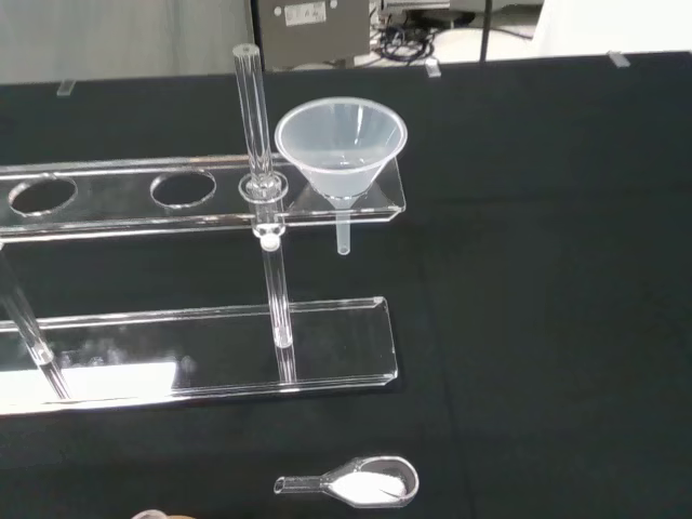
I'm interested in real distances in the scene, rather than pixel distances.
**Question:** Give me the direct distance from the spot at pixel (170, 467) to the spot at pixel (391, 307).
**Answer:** It's about 24.4 cm.

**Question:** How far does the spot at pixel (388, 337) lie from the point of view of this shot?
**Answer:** It's roughly 60.5 cm from the lens.

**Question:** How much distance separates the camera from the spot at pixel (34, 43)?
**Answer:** Depth: 170.9 cm.

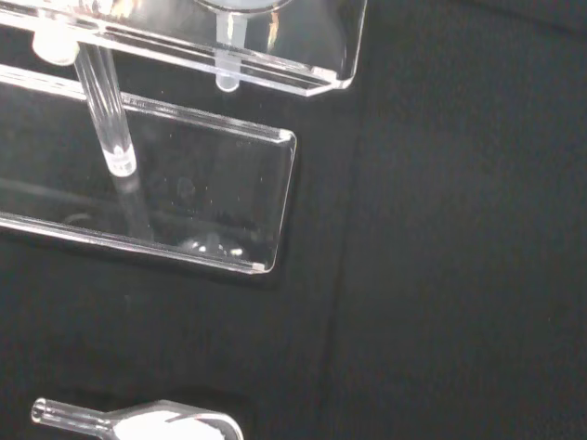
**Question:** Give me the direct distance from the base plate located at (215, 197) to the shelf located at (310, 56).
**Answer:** It's about 18.7 cm.

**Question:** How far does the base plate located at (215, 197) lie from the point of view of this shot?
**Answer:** It's roughly 34.5 cm from the lens.

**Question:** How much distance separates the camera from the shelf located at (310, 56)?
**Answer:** Depth: 16.9 cm.

